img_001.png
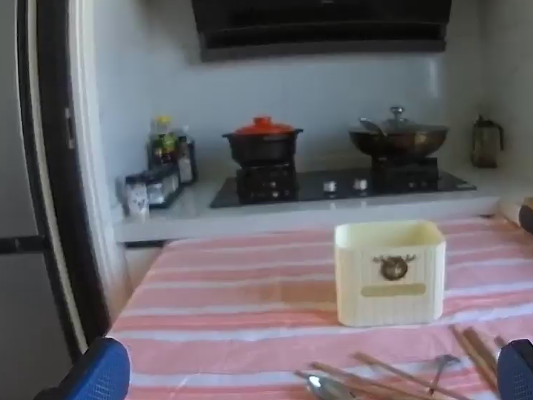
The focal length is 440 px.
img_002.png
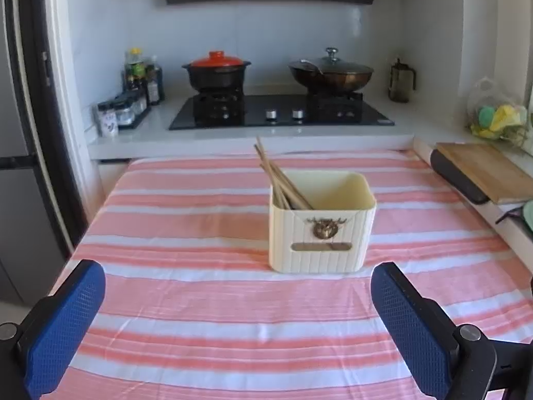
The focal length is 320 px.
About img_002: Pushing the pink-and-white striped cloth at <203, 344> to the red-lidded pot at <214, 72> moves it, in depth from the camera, farther
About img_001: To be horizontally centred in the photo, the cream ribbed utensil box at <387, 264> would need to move left.
